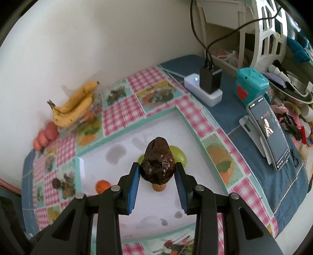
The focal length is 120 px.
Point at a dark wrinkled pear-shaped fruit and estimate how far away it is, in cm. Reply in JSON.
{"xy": [157, 162], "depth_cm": 11.0}
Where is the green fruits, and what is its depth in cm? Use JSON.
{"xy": [179, 155], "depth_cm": 20.3}
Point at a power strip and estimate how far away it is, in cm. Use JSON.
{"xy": [207, 96], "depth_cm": 26.9}
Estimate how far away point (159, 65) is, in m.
0.44
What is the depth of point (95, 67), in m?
0.36
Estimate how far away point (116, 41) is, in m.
0.32
